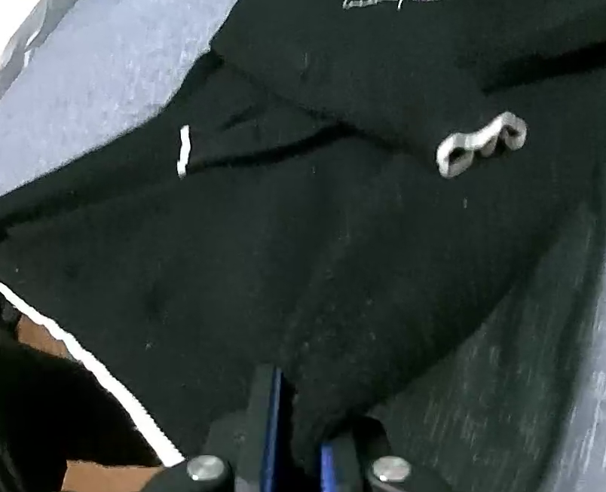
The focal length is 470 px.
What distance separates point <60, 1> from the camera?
1066 mm
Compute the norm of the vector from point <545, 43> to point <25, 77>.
1147 mm
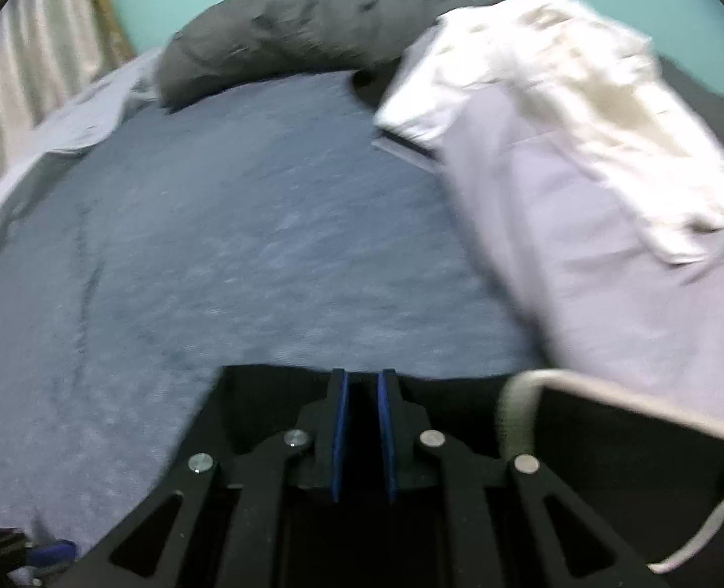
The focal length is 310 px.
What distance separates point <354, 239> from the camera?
209 mm
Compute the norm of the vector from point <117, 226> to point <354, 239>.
299 mm
